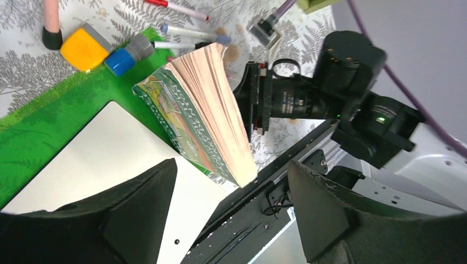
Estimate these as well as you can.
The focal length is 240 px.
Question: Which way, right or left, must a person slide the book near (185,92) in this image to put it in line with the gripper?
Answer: Right.

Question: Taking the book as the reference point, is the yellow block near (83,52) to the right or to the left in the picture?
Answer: Left.

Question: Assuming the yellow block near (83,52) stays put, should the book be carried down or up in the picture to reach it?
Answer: Up.

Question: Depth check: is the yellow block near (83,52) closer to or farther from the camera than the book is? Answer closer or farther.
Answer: Farther.

